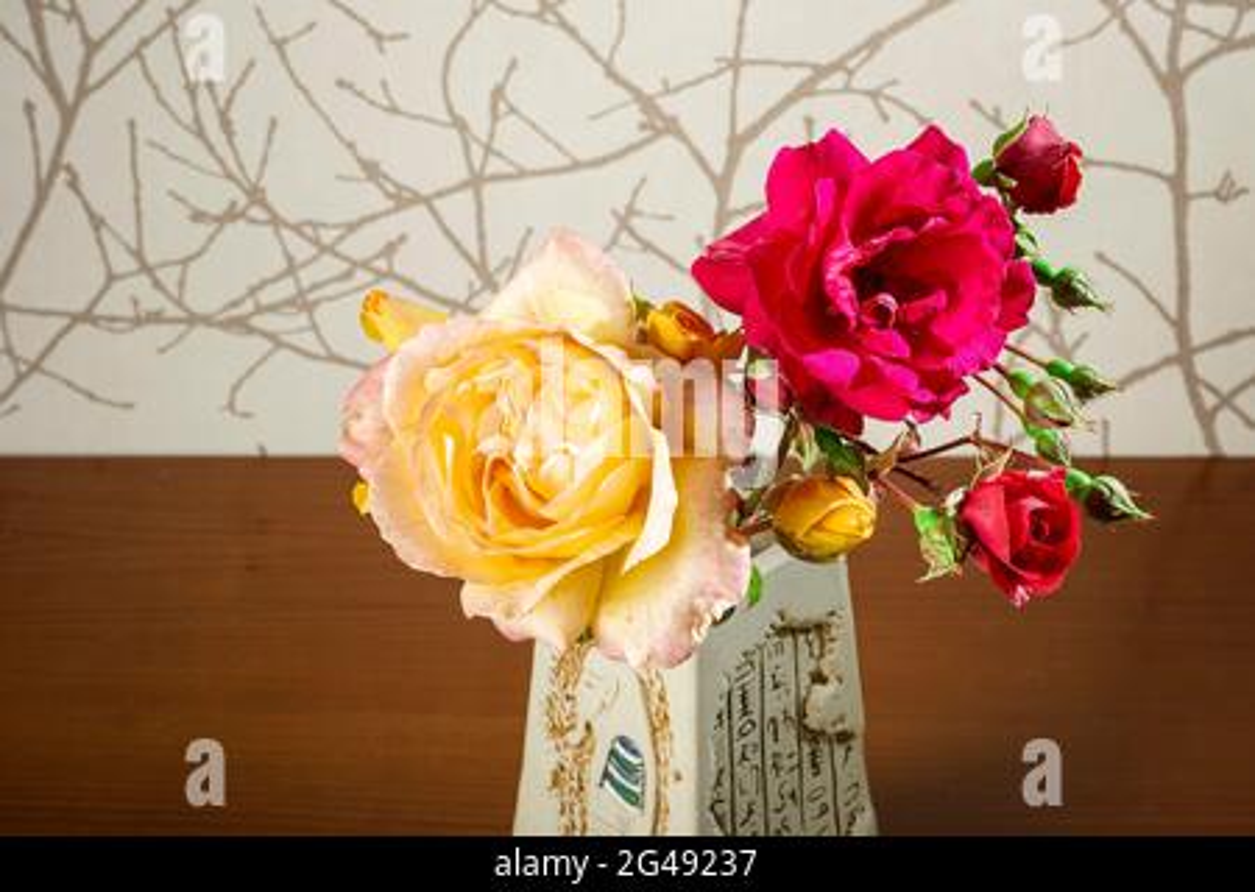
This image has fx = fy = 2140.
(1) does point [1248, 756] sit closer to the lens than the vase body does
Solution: No.
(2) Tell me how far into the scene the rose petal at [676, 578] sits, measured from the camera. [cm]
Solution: 57.1 cm.
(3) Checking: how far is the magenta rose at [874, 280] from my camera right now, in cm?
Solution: 57.4 cm.
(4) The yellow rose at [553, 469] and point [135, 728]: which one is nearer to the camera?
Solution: The yellow rose at [553, 469].
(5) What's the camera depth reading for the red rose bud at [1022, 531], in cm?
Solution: 56.7 cm.
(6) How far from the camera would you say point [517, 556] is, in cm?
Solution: 56.0 cm.
